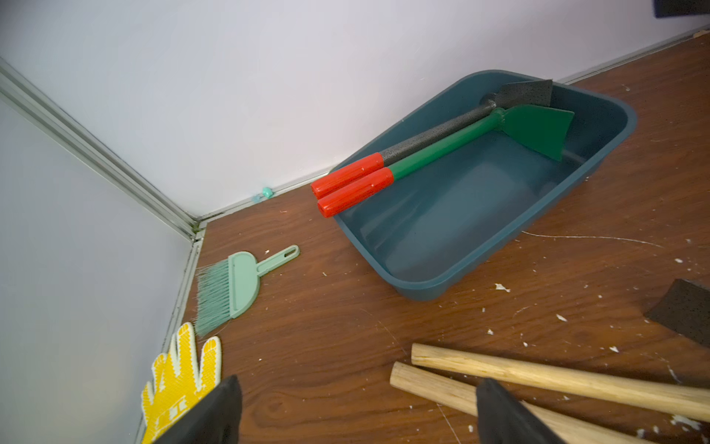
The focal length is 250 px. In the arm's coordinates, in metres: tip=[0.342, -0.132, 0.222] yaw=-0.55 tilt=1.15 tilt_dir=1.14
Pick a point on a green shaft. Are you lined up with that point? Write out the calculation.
Green shaft: at (452, 142)
Going straight down, the gripper lands at: (407, 425)
Offset right in the image ≈ 0.116 m
Offset up in the image ≈ 0.324 m
Image right, in the arm's axes = (cos(yaw), sin(yaw)) = (cos(-0.55), sin(-0.55)) = (0.853, -0.523)
Image up, in the arm's axes = (-sin(yaw), cos(yaw)) = (0.523, 0.853)
Move = offset right · image right + offset up · image up = 0.116 · (0.853, -0.523) + 0.324 · (0.523, 0.853) = (0.268, 0.216) m
New position = tip + move = (0.342, -0.132) + (0.268, 0.216) = (0.610, 0.084) m
Length of the move = √(0.268² + 0.216²) = 0.344 m
Lined up (within 0.02 m)? 0.344 ≥ 0.02, so no
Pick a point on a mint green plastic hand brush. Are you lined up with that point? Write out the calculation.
Mint green plastic hand brush: at (227, 281)
Going straight down, the gripper lands at: (407, 425)
Offset right in the image ≈ -0.276 m
Offset up in the image ≈ 0.191 m
Image right, in the arm's axes = (cos(yaw), sin(yaw)) = (cos(-0.55), sin(-0.55)) = (0.853, -0.523)
Image up, in the arm's axes = (-sin(yaw), cos(yaw)) = (0.523, 0.853)
Move = offset right · image right + offset up · image up = -0.276 · (0.853, -0.523) + 0.191 · (0.523, 0.853) = (-0.136, 0.307) m
New position = tip + move = (0.342, -0.132) + (-0.136, 0.307) = (0.206, 0.175) m
Length of the move = √((-0.136)² + 0.307²) = 0.336 m
Lined up (within 0.02 m)? 0.336 ≥ 0.02, so no
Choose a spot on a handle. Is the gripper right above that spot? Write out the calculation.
Handle: at (287, 255)
Going straight down, the gripper lands at: (407, 425)
Offset right in the image ≈ -0.174 m
Offset up in the image ≈ 0.224 m
Image right, in the arm's axes = (cos(yaw), sin(yaw)) = (cos(-0.55), sin(-0.55)) = (0.853, -0.523)
Image up, in the arm's axes = (-sin(yaw), cos(yaw)) = (0.523, 0.853)
Move = offset right · image right + offset up · image up = -0.174 · (0.853, -0.523) + 0.224 · (0.523, 0.853) = (-0.031, 0.282) m
New position = tip + move = (0.342, -0.132) + (-0.031, 0.282) = (0.311, 0.150) m
Length of the move = √((-0.031)² + 0.282²) = 0.284 m
Lined up (within 0.02 m)? 0.284 ≥ 0.02, so no
